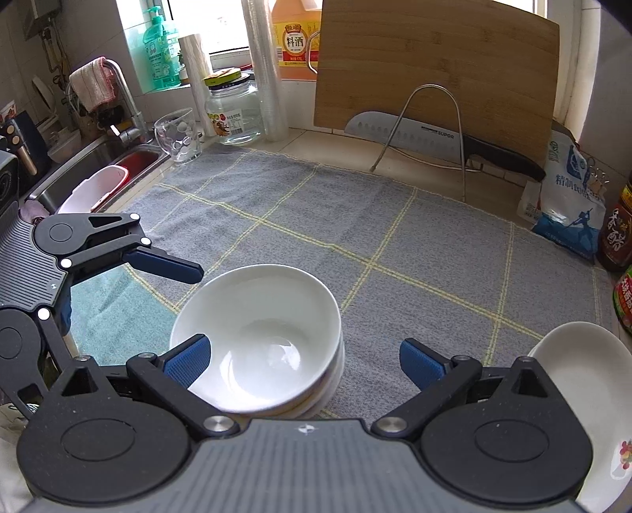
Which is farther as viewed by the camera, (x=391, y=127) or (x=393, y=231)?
(x=391, y=127)

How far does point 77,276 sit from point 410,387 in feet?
0.86

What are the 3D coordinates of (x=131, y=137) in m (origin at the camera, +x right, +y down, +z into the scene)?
(-0.471, -0.357, 0.634)

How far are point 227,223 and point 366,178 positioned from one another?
210mm

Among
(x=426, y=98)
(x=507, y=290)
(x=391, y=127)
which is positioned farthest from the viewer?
(x=391, y=127)

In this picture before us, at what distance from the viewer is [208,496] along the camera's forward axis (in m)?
0.03

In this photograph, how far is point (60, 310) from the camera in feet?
0.40

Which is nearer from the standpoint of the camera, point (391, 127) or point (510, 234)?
point (510, 234)

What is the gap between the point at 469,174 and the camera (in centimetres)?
40.9

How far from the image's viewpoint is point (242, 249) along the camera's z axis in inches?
13.74

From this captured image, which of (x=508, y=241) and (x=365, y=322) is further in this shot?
(x=508, y=241)

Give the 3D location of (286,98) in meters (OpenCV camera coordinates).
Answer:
(-0.038, -0.343, 0.515)

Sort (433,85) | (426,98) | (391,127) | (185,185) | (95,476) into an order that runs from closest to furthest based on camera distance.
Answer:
(95,476), (433,85), (426,98), (391,127), (185,185)

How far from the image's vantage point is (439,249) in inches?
12.37

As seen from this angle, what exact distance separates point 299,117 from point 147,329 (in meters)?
0.48

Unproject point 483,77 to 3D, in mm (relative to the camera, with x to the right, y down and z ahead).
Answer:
(237, -258, 276)

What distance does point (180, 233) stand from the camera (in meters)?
0.38

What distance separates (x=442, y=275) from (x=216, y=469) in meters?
0.30

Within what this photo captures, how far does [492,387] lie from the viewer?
74 millimetres

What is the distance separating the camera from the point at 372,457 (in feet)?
0.14

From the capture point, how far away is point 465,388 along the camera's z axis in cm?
7.1

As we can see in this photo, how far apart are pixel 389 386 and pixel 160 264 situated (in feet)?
0.66

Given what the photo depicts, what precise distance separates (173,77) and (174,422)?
0.93 meters
